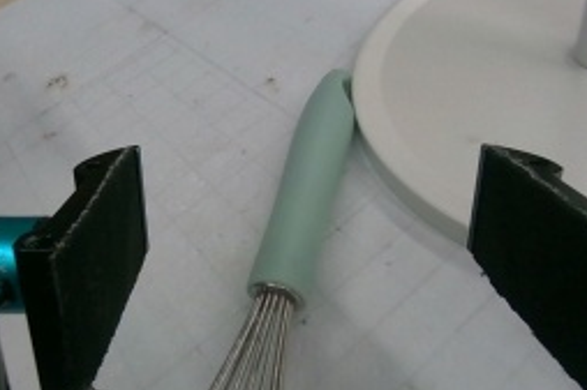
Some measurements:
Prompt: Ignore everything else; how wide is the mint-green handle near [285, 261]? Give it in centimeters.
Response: I'd estimate 2.2 cm.

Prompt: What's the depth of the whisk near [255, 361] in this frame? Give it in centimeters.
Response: The whisk near [255, 361] sits about 16.5 cm away.

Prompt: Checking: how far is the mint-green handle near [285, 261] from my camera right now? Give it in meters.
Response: 0.167 m.

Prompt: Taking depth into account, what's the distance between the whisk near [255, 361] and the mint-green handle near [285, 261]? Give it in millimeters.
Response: Close to 34 mm.

